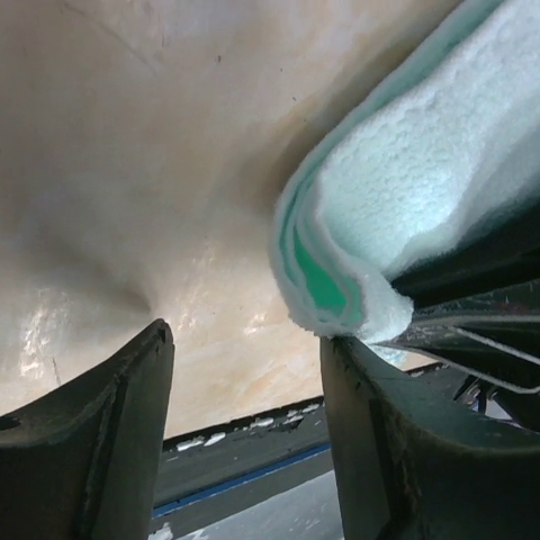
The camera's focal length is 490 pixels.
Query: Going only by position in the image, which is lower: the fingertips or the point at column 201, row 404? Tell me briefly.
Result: In the image, the point at column 201, row 404 appears lower than the fingertips.
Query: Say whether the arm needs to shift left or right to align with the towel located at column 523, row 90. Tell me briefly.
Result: From what I can see, right.
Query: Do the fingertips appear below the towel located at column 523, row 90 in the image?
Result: Yes.
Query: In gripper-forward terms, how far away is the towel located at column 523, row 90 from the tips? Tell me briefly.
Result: Looks like 53 mm.
